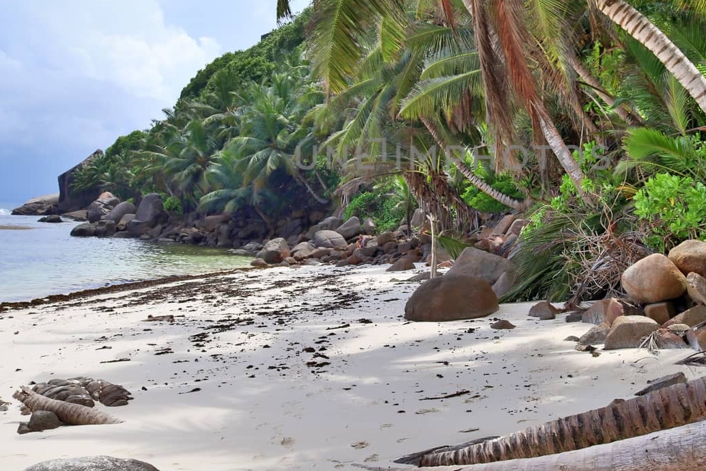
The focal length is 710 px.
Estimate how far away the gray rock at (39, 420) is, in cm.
461.7
